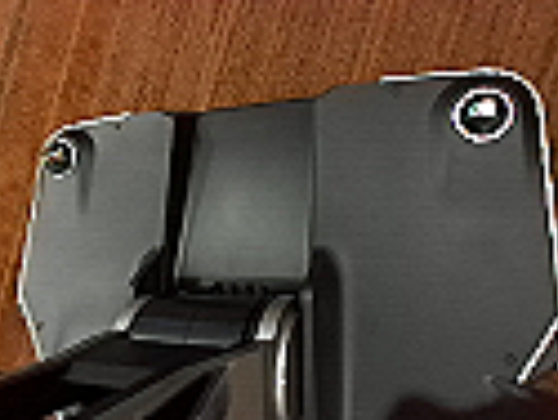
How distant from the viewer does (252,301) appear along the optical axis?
15.75 inches

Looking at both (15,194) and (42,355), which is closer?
(42,355)

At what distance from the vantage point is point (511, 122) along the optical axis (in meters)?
0.373

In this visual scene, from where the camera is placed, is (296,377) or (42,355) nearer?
(296,377)

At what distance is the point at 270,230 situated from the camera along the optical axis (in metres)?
0.474

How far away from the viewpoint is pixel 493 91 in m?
0.381

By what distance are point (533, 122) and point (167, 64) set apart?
0.699 m

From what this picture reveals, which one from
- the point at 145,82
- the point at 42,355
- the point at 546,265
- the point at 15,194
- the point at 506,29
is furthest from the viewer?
the point at 15,194

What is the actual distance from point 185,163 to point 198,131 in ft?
0.154

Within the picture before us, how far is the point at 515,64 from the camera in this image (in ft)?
2.033

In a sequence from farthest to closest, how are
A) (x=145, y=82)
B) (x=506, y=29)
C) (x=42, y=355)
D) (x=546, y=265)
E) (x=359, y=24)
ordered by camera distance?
(x=145, y=82), (x=359, y=24), (x=506, y=29), (x=42, y=355), (x=546, y=265)

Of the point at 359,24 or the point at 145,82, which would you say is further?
the point at 145,82

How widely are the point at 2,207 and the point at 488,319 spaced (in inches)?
41.59

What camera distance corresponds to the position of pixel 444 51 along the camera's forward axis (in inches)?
26.01

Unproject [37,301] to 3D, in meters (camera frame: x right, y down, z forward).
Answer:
(-0.318, 0.121, 0.550)

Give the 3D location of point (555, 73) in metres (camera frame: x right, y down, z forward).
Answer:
(0.428, -0.211, 0.602)

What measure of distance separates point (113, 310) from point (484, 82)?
48.3 cm

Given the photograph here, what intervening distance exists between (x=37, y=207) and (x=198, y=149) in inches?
9.53

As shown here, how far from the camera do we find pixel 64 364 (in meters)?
0.334

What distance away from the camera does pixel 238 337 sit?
14.09 inches

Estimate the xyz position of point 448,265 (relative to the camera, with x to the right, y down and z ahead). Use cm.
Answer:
(16.2, 5.3, 37.7)

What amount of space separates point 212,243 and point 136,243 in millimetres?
96

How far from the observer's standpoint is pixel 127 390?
23.4cm
